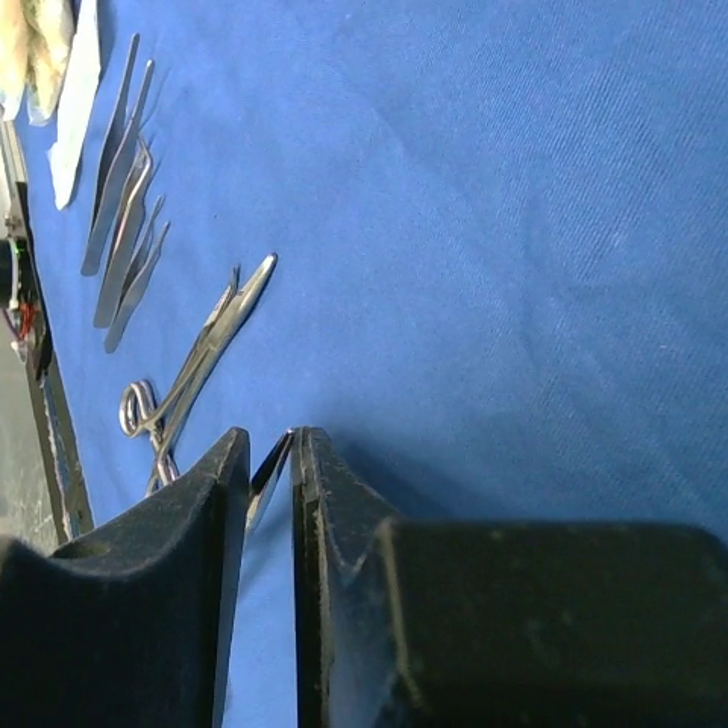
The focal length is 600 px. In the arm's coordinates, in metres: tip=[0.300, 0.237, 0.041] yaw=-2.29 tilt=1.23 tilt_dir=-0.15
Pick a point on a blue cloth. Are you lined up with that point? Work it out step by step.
Blue cloth: at (517, 203)
Where the gripper would land if lowered vertically: (327, 433)
Gap right in the picture ≈ 0.061 m
Gap up in the picture ≈ 0.047 m
Picture right, in the arm's axes = (cos(yaw), sin(yaw)) = (cos(-2.29), sin(-2.29)) = (-0.659, -0.752)
Picture up, in the arm's axes = (-sin(yaw), cos(yaw)) = (0.752, -0.659)
Move = gap right × picture right + gap up × picture up = 0.061 × (-0.659, -0.752) + 0.047 × (0.752, -0.659) = (-0.005, -0.077) m
Goal = tip + move = (0.300, 0.237) + (-0.005, -0.077) = (0.295, 0.160) m
Length of the move = √((-0.005)² + (-0.077)²) = 0.077 m
Lined up (within 0.02 m)? 0.077 ≥ 0.02, so no
